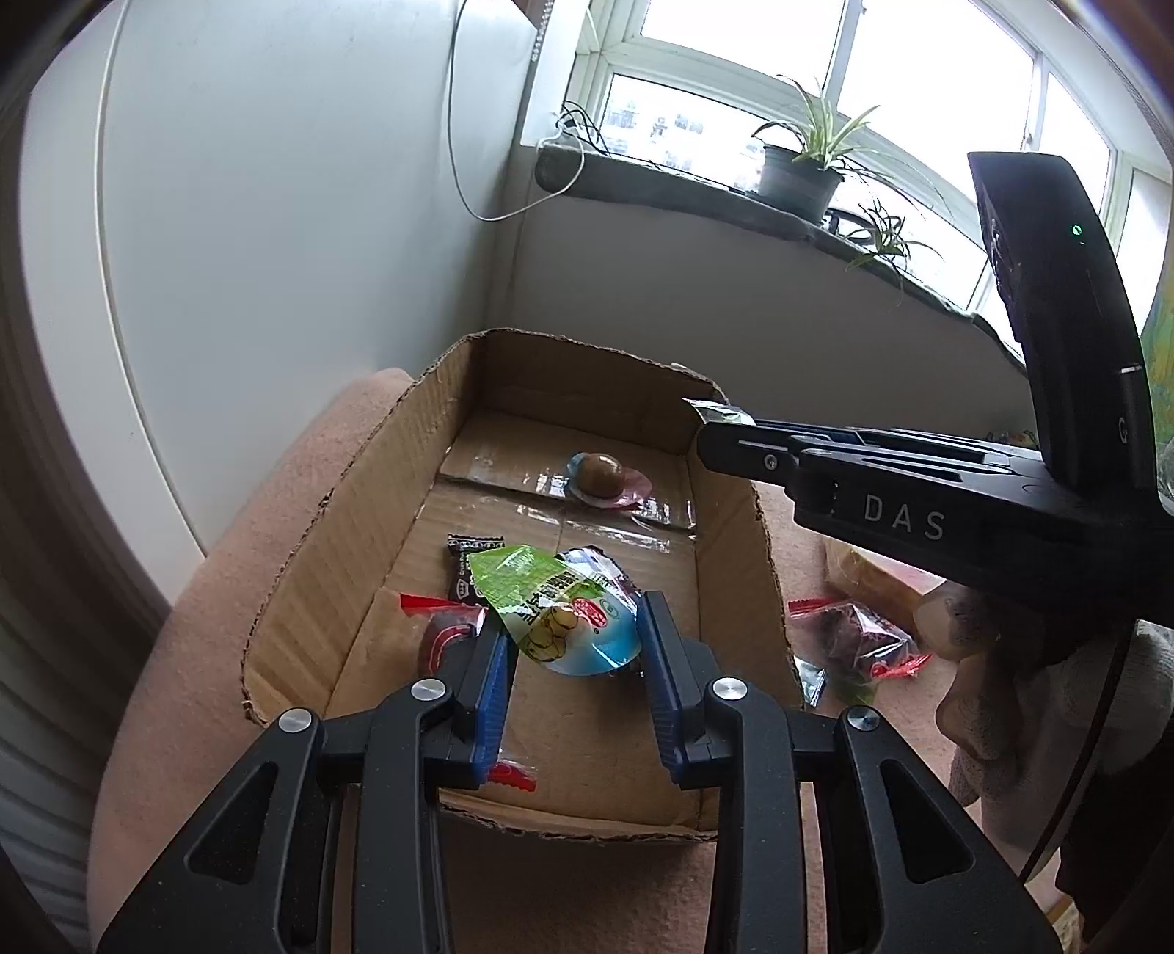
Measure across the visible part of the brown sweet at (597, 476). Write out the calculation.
Physical span ~ 2.7 cm
Edges: (576, 476), (623, 476)
Apparent span = 623 - 576 = 47 px
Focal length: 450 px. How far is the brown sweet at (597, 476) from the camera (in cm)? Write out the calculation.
Depth = focal length * physical span / apparent span = 450 * 2.7 / 47 = 25.9 cm
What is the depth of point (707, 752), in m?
0.067
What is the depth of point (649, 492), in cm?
26.5
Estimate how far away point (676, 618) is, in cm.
21.6
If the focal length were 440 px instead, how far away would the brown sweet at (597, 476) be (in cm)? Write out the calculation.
Depth = focal length * physical span / apparent span = 440 * 2.7 / 47 = 25.3 cm
